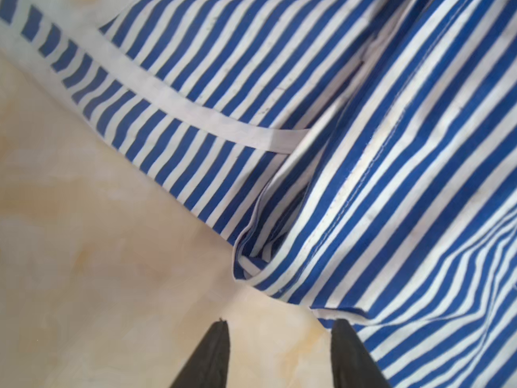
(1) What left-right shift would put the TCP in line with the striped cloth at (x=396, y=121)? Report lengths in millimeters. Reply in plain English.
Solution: The lateral offset of the striped cloth at (x=396, y=121) from the gripper fingertips is 50 mm right.
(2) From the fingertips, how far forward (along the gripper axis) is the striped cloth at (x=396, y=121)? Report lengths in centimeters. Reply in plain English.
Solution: In the gripper's forward direction, the gap from the tips to the striped cloth at (x=396, y=121) measures 4.9 cm.
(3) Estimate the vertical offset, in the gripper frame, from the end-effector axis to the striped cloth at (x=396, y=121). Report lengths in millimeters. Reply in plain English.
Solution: The gripper's vertical error to the striped cloth at (x=396, y=121), expressed in its own frame, is 61 mm up.
